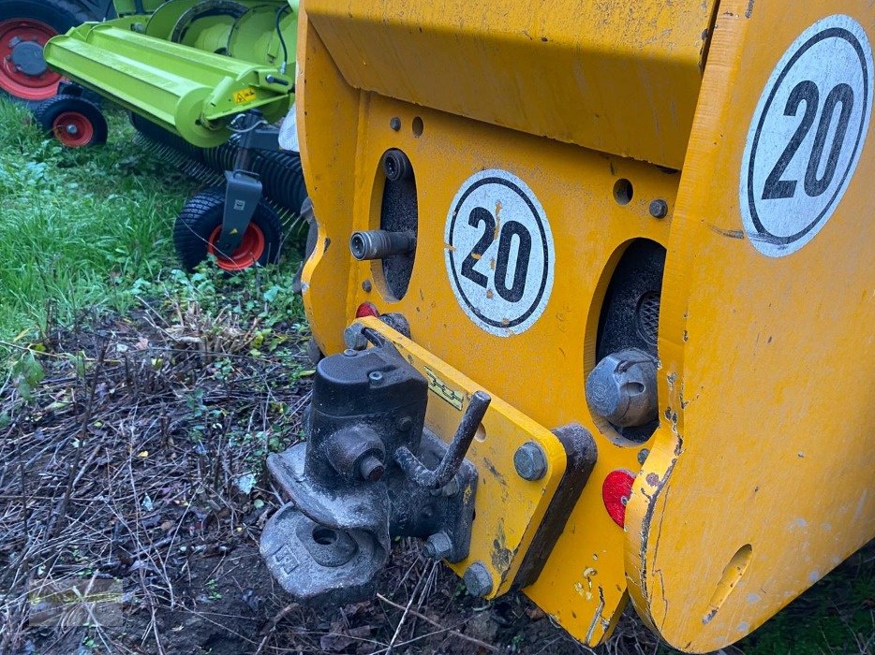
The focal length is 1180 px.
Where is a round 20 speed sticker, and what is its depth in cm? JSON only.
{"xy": [807, 135], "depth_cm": 97.2}
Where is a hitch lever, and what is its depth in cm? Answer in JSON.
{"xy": [452, 448], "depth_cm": 110.8}
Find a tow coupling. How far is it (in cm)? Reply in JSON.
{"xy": [417, 473], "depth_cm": 112.9}
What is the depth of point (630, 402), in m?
1.059
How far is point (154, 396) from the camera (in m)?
1.611
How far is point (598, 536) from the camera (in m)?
1.125
